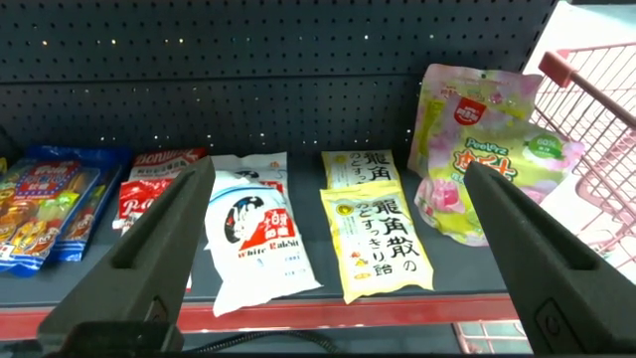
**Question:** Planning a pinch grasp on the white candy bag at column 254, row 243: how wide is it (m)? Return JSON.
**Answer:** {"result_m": 0.123}

